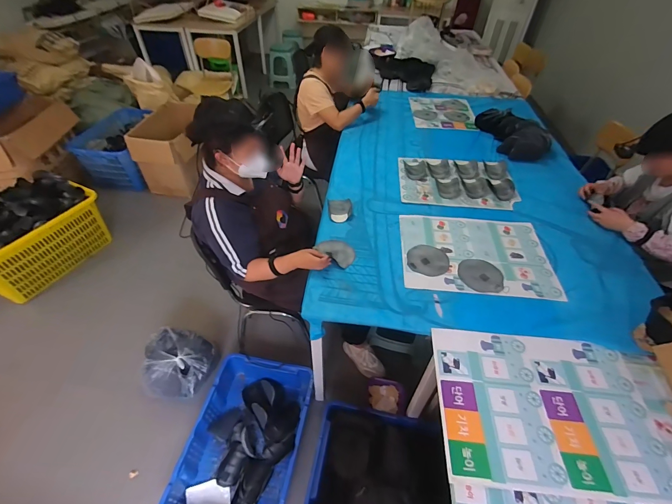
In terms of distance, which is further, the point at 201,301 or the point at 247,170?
the point at 201,301

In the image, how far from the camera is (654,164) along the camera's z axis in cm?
145.0

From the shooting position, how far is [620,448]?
2.625 feet

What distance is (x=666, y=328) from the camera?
976mm

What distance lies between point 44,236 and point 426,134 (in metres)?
2.447

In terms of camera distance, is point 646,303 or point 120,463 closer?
point 646,303

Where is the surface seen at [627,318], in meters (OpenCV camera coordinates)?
(0.944, 0.216, 1.053)

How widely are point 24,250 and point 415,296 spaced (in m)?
2.267

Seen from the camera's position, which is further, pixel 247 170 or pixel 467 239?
pixel 467 239

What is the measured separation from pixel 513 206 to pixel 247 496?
1.717m

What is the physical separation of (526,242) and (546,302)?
31.6cm

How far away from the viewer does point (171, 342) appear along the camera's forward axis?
1497 mm

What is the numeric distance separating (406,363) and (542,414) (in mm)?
864

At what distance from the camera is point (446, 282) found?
1.133m

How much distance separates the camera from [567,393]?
0.889 m

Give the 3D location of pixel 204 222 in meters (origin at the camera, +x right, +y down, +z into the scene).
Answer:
(-0.476, -0.107, 1.175)

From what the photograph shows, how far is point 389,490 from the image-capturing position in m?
1.304

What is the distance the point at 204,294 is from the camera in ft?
6.594

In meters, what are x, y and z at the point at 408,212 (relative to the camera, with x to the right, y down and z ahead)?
(0.322, -0.174, 1.449)

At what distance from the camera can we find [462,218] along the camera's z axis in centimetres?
140.5

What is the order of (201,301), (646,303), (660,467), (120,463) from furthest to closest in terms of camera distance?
(201,301) > (120,463) > (646,303) > (660,467)

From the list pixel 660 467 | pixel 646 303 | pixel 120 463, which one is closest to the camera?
pixel 660 467

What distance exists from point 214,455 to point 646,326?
1.735m
